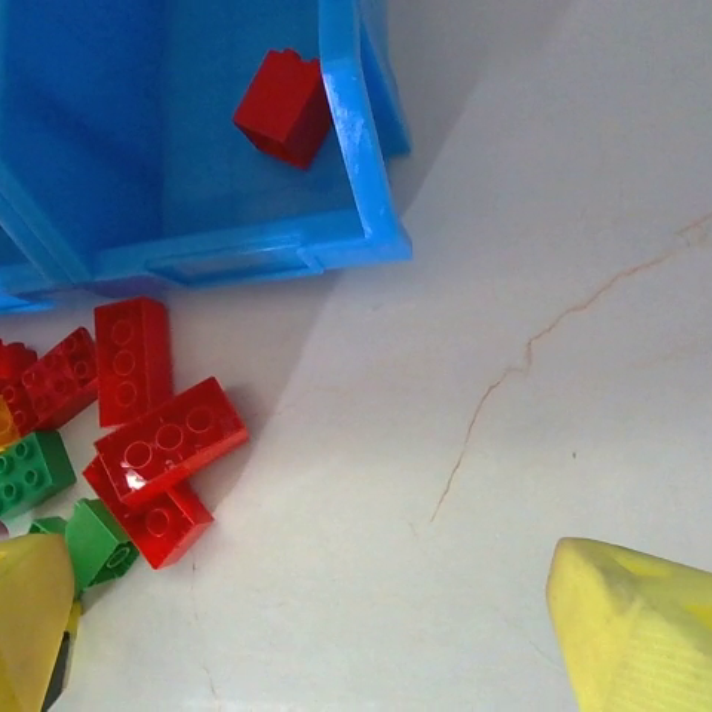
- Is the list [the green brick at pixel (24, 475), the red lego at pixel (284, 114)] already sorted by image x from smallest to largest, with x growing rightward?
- Yes.
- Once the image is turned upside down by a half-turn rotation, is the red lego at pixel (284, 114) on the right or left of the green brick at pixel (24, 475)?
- Left.
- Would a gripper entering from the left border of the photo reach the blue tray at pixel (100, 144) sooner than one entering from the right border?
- Yes.
